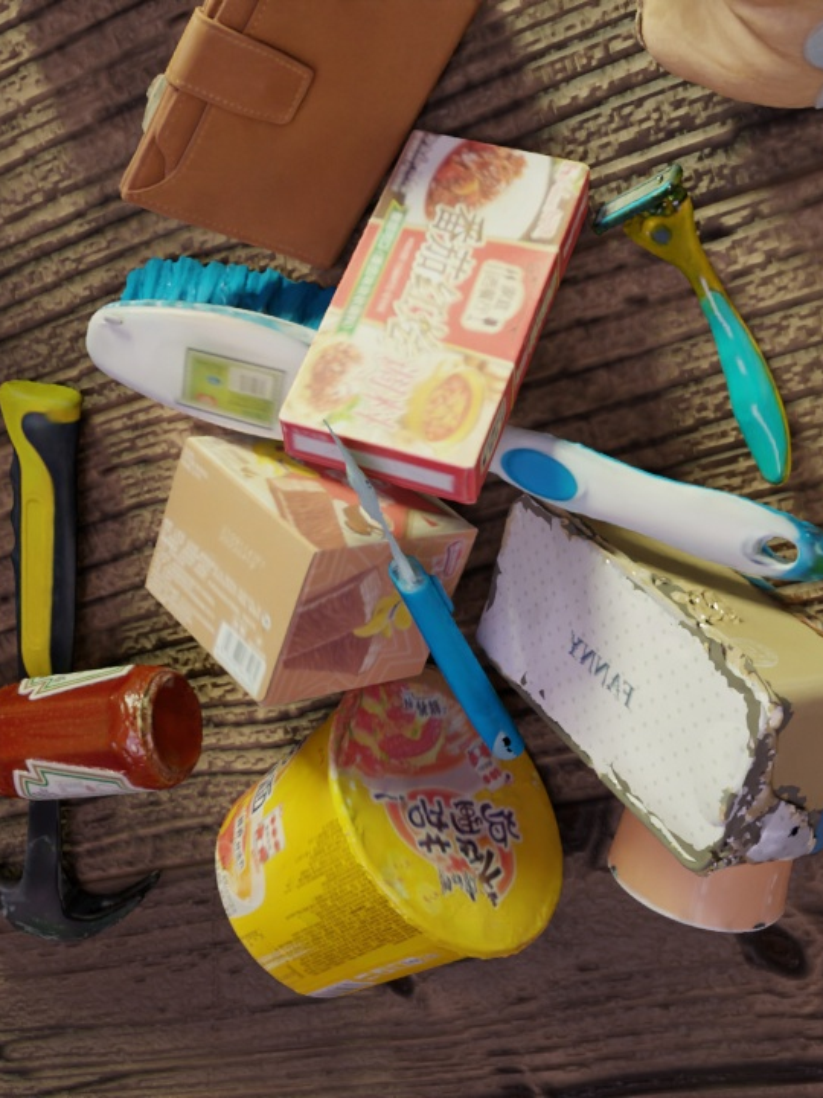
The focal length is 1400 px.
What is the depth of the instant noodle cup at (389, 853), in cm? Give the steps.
Edge pixels: (216, 880), (548, 794)
Actual size across the line of sight ~ 15.9 cm
Size in pixels = sqrt((548 - 216)**2 + (880 - 794)**2) = 343 px
Depth = focal length * actual size / size in pixels = 1400 * 15.9 / 343 = 64.9 cm
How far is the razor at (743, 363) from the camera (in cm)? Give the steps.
Edge pixels: (615, 197), (786, 479)
Actual size across the line of sight ~ 13.1 cm
Size in pixels = sqrt((786 - 615)**2 + (479 - 197)**2) = 330 px
Depth = focal length * actual size / size in pixels = 1400 * 13.1 / 330 = 55.6 cm
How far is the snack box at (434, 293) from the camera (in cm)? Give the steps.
Edge pixels: (502, 145), (375, 479)
Actual size across the line of sight ~ 13.6 cm
Size in pixels = sqrt((502 - 375)**2 + (479 - 145)**2) = 357 px
Depth = focal length * actual size / size in pixels = 1400 * 13.6 / 357 = 53.3 cm
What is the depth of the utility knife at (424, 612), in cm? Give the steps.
Edge pixels: (325, 421), (506, 760)
Actual size across the line of sight ~ 15.3 cm
Size in pixels = sqrt((506 - 325)**2 + (760 - 421)**2) = 384 px
Depth = focal length * actual size / size in pixels = 1400 * 15.3 / 384 = 55.8 cm
